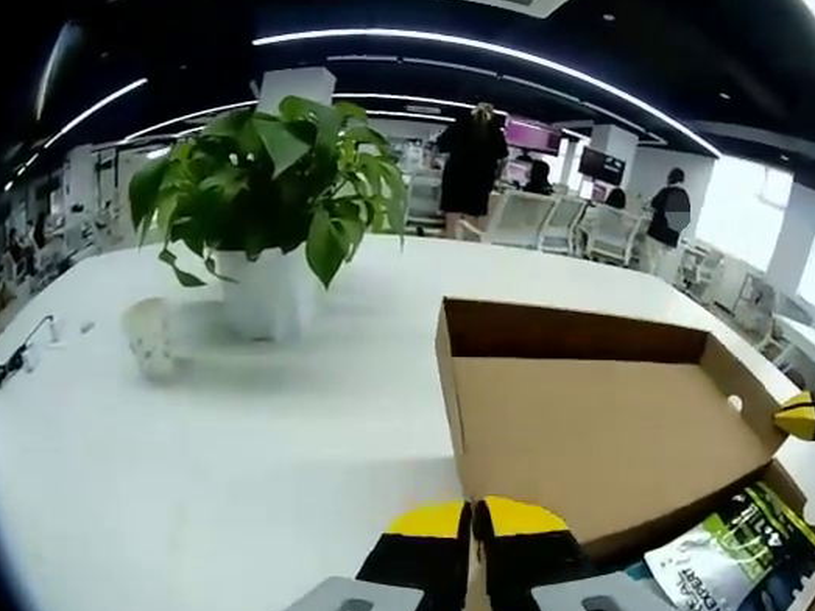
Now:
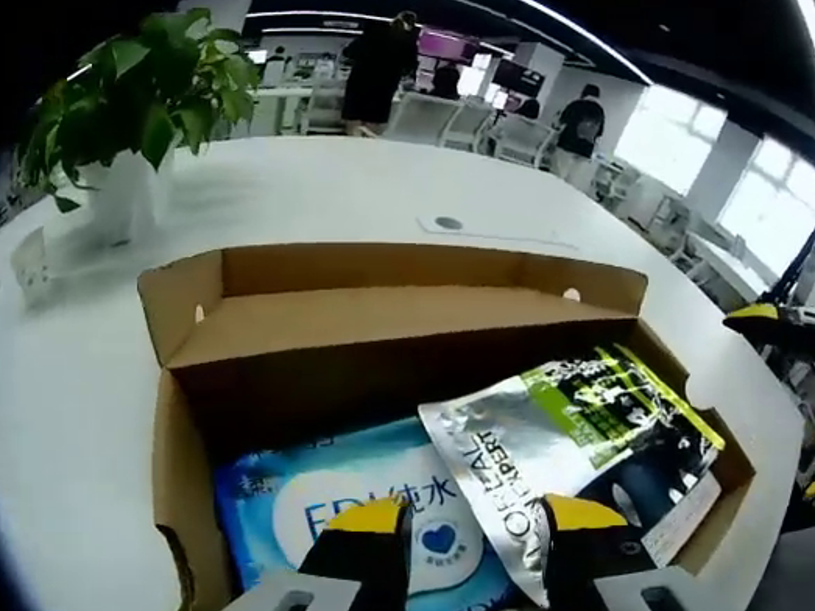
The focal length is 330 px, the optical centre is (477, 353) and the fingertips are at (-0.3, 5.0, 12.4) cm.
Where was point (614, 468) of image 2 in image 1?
[763, 580]
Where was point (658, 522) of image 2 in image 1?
out of view
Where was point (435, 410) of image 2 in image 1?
[654, 554]
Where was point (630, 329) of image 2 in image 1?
[767, 469]
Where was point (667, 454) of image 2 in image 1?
[793, 565]
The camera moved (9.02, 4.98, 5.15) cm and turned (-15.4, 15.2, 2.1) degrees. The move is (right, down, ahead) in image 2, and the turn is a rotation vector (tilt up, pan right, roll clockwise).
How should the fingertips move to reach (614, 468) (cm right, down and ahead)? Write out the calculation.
In image 1: (763, 580)
Lens distortion: too large to triangulate
Depth ≈ 15.1 cm
Right of the camera ≈ 7.0 cm
Down from the camera ≈ 5.9 cm
From the fingertips = (right, down, depth) - fingertips = (7.0, 5.9, 15.1) - (-0.3, 5.0, 12.4) = (7.3, 0.9, 2.7) cm
If I closed now, would that point be between the fingertips? no
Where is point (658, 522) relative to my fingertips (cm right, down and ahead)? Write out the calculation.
In image 1: out of view, so can't triangulate
Depth ≈ 13.3 cm
Right of the camera ≈ 9.2 cm
Down from the camera ≈ 8.6 cm
From the fingertips = (right, down, depth) - fingertips = (9.2, 8.6, 13.3) - (-0.3, 5.0, 12.4) = (9.5, 3.6, 0.9) cm
If I closed now, would that point be between the fingertips? no
